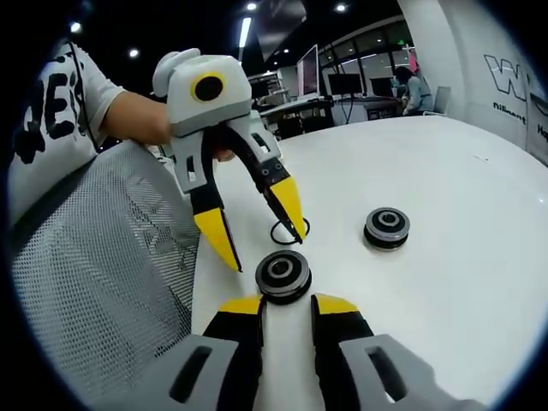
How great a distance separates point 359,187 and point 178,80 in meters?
0.24

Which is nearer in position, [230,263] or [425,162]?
[230,263]

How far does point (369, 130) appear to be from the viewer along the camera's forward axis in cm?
47.4

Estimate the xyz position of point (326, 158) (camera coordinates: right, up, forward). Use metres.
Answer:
(0.088, 0.103, 0.343)

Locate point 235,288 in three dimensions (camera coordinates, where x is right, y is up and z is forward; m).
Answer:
(-0.041, -0.069, 0.145)

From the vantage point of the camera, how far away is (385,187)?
0.21m

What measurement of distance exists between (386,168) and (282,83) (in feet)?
14.88

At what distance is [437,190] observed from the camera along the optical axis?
0.579 feet

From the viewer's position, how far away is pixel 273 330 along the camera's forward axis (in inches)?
4.20

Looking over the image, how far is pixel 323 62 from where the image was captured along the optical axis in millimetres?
3205

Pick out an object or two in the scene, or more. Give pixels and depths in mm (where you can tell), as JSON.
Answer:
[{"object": "metal wheel", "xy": [283, 276], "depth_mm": 123}, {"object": "loose rubber ring", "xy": [279, 240]}]

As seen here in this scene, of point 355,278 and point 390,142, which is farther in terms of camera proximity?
point 390,142

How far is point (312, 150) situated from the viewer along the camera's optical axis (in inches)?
16.07

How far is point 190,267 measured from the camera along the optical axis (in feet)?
0.65

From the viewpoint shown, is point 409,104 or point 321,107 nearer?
point 321,107

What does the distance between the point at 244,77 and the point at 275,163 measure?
81 mm

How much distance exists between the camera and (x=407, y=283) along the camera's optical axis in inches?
4.14

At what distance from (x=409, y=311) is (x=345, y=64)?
14.744ft
